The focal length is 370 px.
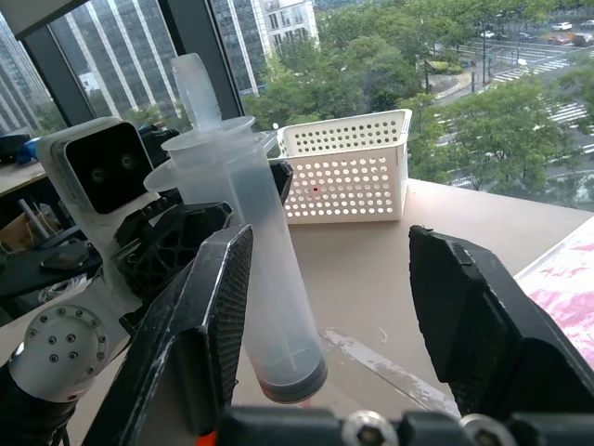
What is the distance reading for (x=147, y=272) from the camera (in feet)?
0.641

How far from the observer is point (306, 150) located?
67.8 centimetres

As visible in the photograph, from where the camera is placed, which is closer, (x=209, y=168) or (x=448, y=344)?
(x=448, y=344)

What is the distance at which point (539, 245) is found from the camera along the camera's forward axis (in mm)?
420

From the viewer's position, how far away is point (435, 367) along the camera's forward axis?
8.2 cm

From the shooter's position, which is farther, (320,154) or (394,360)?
(320,154)

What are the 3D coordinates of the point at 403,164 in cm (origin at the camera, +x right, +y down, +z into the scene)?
(16.3, -8.7, 53.8)

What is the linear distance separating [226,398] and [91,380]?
0.679 feet

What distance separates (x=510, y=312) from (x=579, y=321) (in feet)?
1.046

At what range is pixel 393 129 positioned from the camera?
0.612 m

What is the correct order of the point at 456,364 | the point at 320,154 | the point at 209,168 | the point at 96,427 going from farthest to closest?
the point at 320,154 > the point at 209,168 > the point at 456,364 > the point at 96,427

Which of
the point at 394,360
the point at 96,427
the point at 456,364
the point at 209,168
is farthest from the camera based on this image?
the point at 394,360

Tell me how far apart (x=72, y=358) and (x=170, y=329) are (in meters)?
0.204

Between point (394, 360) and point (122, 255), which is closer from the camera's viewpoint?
point (122, 255)

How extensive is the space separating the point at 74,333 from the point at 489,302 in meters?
0.233

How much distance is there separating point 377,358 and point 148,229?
25.9 centimetres

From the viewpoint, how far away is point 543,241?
1.397ft

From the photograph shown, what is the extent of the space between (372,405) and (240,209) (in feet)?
0.747

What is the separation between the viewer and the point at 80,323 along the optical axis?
0.726 ft

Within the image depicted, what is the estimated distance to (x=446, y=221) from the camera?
52.1cm

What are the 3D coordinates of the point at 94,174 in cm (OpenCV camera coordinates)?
(-9.8, -2.5, 18.3)

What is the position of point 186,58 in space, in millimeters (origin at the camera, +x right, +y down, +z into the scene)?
(-55, -86, 190)

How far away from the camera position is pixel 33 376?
0.703 ft
